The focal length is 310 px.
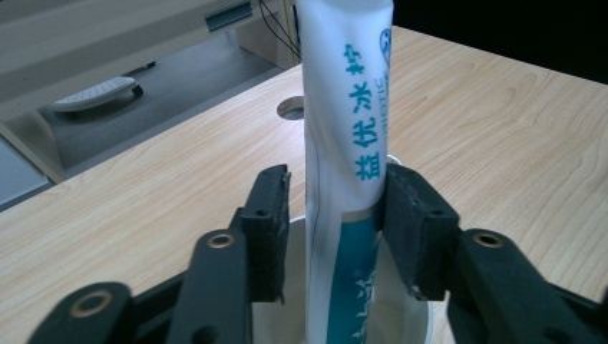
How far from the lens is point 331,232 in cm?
9.3

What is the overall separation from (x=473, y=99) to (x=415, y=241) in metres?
0.329

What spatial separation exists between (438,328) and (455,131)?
197 millimetres

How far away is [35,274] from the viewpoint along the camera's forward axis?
0.255 m

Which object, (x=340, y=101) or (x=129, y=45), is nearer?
(x=340, y=101)

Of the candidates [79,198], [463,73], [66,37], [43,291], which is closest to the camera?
[43,291]

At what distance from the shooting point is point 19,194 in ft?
3.698

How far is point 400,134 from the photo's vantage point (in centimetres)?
31.9

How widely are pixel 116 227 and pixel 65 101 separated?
61.92 inches

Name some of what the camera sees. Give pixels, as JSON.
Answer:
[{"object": "white cup", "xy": [296, 285]}]

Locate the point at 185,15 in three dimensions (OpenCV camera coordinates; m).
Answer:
(-0.444, -0.594, 1.171)

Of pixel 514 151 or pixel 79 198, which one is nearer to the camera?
pixel 514 151

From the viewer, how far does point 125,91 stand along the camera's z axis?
1554mm

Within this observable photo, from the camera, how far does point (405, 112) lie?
13.47 inches

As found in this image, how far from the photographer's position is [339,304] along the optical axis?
10.1 cm

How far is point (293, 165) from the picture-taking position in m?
0.307

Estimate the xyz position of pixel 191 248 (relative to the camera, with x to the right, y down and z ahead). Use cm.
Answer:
(-9.1, 6.3, 25.3)

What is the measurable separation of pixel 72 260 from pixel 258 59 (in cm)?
166.7
